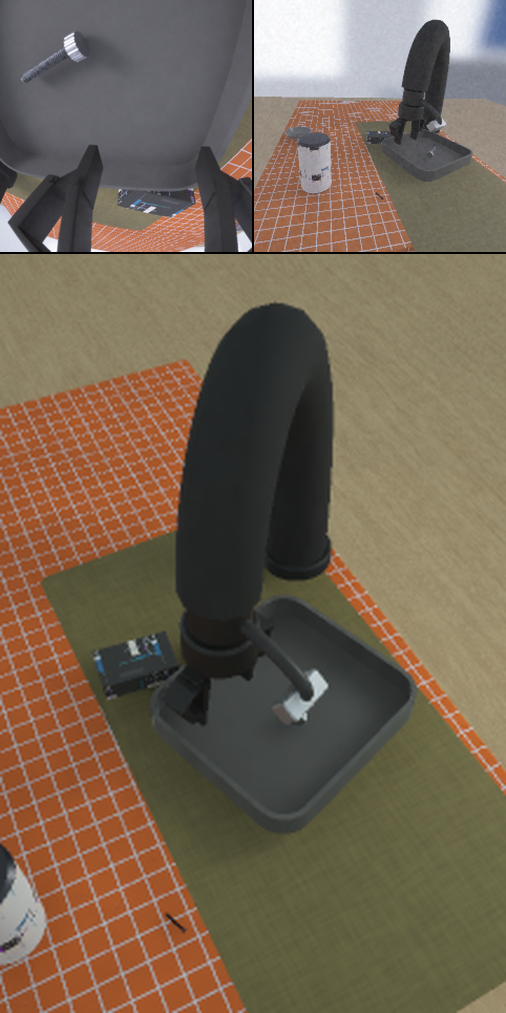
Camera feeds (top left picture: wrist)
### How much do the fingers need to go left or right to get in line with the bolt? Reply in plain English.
Centering the tool tip on the bolt calls for a sideways translation of 44 millimetres to the left.

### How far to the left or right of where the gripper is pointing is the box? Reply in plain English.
Lining my fingers up with the box takes a sideways move of 10 millimetres to the right.

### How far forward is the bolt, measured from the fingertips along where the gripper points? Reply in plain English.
Along the tool axis, the bolt sits beyond the tool tip by 19 millimetres.

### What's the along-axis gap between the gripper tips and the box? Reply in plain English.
Along the gripper's pointing direction, the box lies ahead of the fingertips by 22 millimetres.

